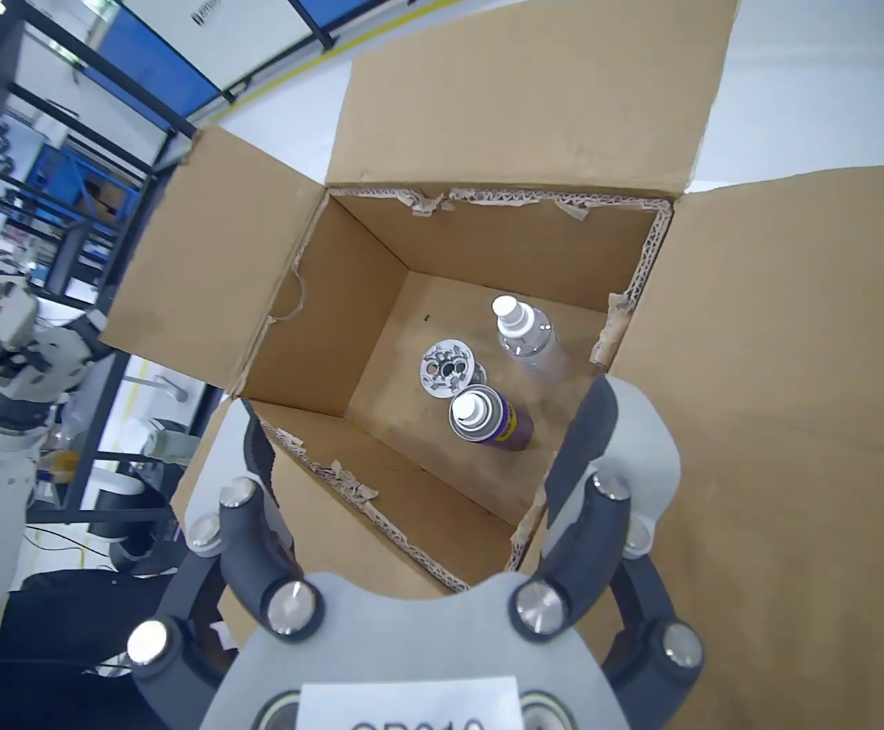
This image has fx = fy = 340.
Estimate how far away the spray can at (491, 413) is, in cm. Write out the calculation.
Actual size ≈ 4.0 cm
Endpoints: (485, 444), (497, 391)
Size in pixels = √((497 − 485)² + (444 − 391)²) = 54 px
Distance = focal length × actual size / size in pixels = 340 × 4.0 / 54 = 25.2 cm
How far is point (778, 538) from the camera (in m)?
0.099
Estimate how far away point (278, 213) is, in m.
0.308
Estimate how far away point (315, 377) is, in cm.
37.8
